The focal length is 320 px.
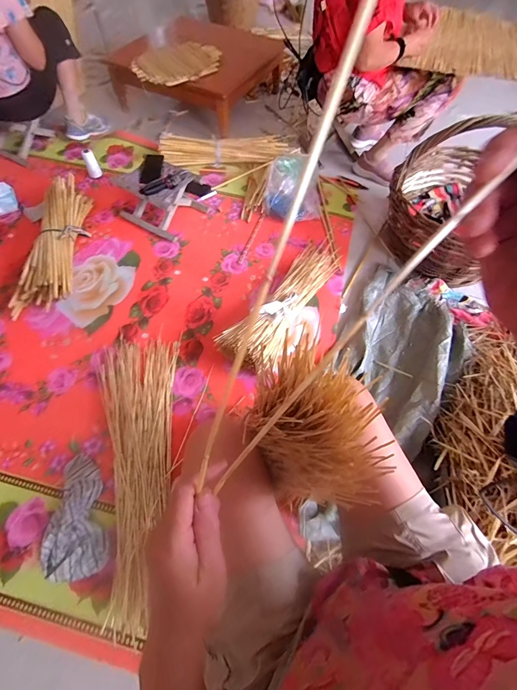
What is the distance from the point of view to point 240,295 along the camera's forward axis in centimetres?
118.7

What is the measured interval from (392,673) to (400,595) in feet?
0.251

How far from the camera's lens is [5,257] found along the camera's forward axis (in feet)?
4.069

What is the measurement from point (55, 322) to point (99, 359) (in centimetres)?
23.6

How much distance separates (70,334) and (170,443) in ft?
1.714

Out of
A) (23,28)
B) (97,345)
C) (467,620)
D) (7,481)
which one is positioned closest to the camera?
(467,620)

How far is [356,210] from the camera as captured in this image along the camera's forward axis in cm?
140.2

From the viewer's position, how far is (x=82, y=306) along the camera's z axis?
3.582 ft

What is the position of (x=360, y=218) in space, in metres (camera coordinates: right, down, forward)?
(0.439, -0.546, 1.370)

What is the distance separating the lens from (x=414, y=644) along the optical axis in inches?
10.05

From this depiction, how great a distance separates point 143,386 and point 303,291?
583 millimetres

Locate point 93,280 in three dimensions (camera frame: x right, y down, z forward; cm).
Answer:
(-60.5, -23.6, 117.6)

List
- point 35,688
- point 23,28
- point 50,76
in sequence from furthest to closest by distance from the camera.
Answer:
point 50,76
point 23,28
point 35,688

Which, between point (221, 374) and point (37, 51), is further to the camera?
point (37, 51)

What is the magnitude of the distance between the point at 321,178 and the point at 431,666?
5.418ft

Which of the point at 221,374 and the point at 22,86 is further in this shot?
the point at 22,86

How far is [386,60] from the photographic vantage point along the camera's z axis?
1136mm

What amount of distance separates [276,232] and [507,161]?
4.222 feet

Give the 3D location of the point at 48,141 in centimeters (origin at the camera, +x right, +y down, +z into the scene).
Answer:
(-109.4, -106.1, 166.9)

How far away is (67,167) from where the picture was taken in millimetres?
1487

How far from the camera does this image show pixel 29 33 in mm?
1200

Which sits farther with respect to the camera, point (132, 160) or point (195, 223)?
point (132, 160)

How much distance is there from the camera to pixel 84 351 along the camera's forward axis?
1.041m
